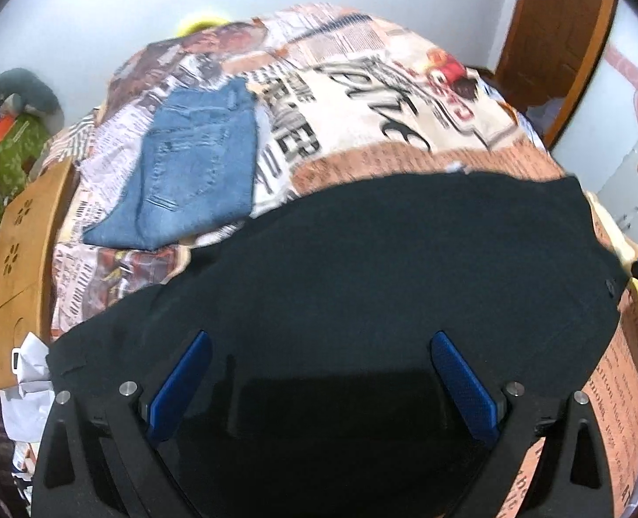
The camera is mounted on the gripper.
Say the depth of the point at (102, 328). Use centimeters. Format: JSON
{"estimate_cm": 18.8}
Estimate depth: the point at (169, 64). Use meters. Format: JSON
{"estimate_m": 0.396}
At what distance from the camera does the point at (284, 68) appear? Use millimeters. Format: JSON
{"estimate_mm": 442}
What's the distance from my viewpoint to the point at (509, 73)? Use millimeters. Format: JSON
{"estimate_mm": 1334}
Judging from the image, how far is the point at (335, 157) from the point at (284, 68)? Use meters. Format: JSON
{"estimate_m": 0.351}
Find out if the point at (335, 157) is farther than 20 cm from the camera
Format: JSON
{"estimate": true}
